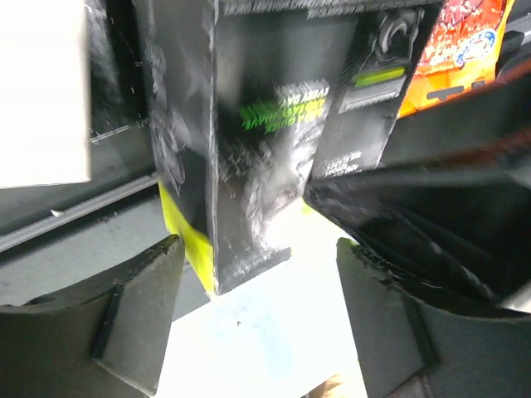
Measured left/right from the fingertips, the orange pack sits 4.7 in to the right.
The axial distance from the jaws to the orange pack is 4.4 in.
